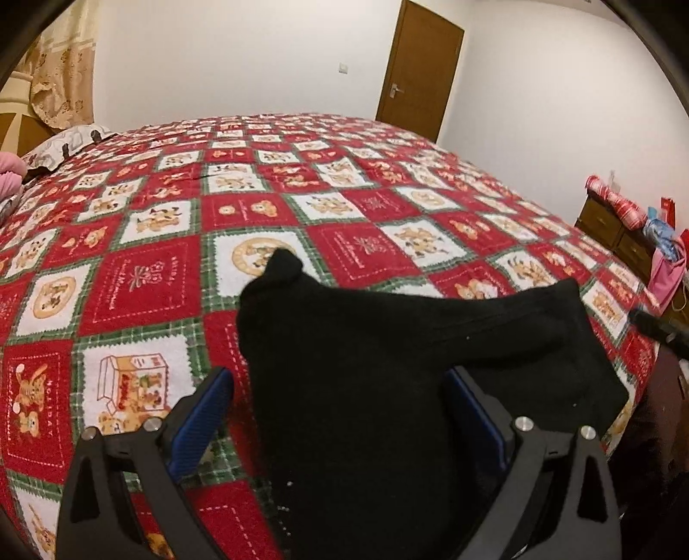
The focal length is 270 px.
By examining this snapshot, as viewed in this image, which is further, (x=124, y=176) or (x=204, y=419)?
(x=124, y=176)

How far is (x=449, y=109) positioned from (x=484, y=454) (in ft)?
11.180

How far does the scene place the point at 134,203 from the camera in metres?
0.242

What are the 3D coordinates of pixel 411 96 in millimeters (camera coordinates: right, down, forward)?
(784, -2072, 2118)

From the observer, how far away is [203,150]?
1.390ft

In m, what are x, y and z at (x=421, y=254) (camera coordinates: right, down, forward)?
(0.085, -0.040, 0.254)

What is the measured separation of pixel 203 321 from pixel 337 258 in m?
0.120

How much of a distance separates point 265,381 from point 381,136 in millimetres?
1018

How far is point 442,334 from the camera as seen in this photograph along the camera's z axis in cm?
12.3

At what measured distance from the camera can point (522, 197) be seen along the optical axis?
0.589 m

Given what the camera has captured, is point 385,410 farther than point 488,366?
No

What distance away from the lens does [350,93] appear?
193.9 centimetres

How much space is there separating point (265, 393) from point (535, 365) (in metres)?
0.159

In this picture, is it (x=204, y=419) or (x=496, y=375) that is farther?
(x=496, y=375)

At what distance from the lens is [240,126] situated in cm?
66.7

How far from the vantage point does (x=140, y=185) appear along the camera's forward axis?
0.285 m

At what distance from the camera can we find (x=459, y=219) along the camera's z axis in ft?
1.051

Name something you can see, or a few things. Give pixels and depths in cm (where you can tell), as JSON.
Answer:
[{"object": "wooden dresser", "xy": [612, 228]}, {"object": "patterned pillow", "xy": [65, 147]}, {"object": "white wall", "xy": [241, 56]}, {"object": "brown door", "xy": [420, 69]}, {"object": "black pants", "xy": [388, 388], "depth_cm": 9.7}]
